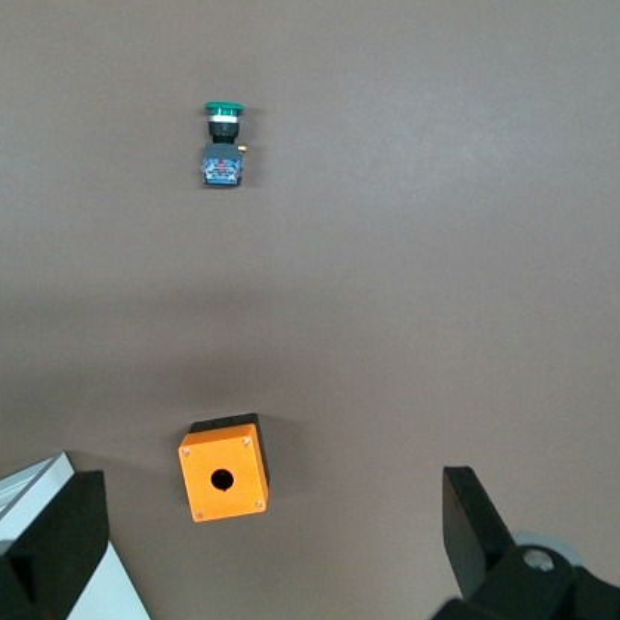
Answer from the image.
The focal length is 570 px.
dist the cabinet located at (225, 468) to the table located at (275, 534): 13.2 cm
